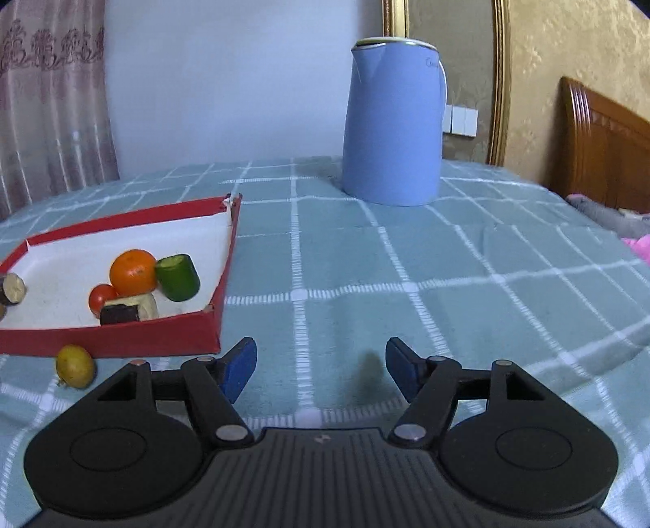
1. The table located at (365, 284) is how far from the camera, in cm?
24.1 cm
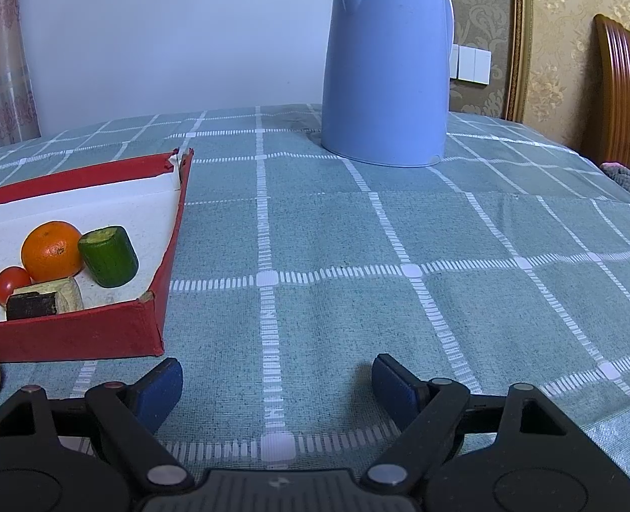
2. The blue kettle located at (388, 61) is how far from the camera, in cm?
33.2 cm
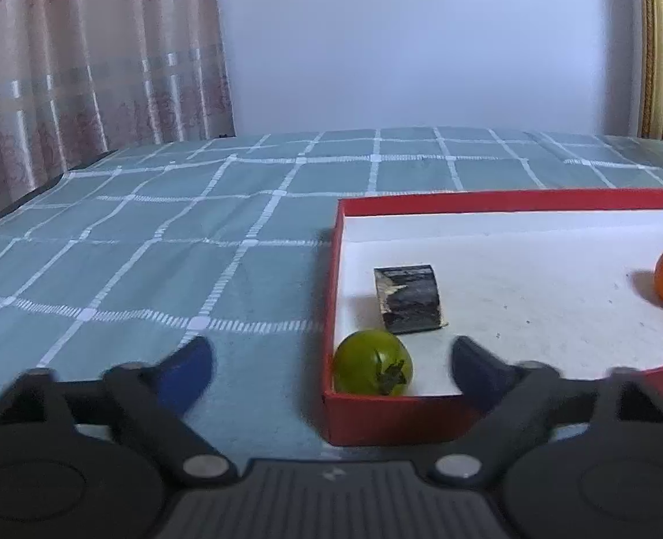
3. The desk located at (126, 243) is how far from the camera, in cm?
34.7 cm
